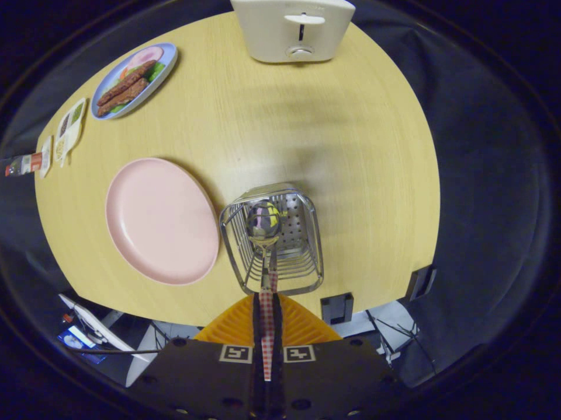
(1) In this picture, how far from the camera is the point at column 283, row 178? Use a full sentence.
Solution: In this image, the depth of the point at column 283, row 178 is roughly 224 mm.
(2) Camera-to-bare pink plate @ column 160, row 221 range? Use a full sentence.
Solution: Measured from the camera, the bare pink plate @ column 160, row 221 is 230 mm away.
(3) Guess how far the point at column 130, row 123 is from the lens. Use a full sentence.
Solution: The point at column 130, row 123 appears at a camera distance of 193 mm.
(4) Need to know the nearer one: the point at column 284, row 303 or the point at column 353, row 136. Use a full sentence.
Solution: Between the point at column 284, row 303 and the point at column 353, row 136, the one more in the foreground is the point at column 284, row 303.
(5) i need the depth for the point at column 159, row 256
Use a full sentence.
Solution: In this image, the depth of the point at column 159, row 256 is roughly 239 mm.
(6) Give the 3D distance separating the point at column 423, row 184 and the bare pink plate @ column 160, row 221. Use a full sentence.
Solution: Measured point to point, the point at column 423, row 184 and the bare pink plate @ column 160, row 221 are 400 mm apart.
